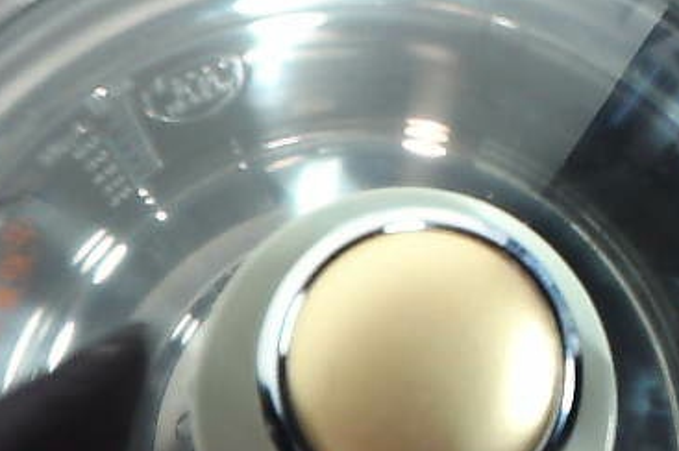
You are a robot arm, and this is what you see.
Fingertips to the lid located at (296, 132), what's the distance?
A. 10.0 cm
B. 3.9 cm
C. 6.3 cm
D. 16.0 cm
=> A.
